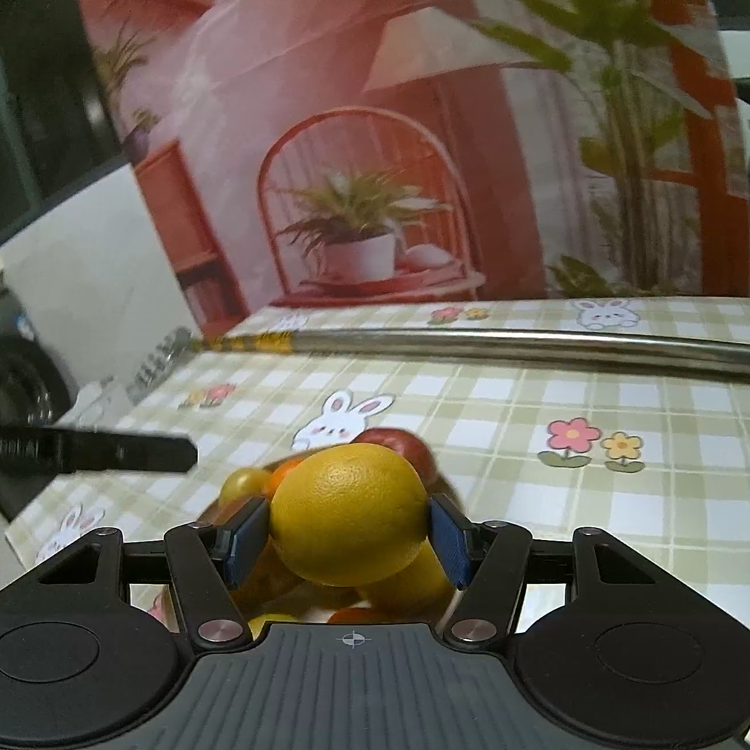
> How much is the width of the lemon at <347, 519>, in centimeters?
4.5 centimeters.
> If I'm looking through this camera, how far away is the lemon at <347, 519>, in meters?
0.114 meters.
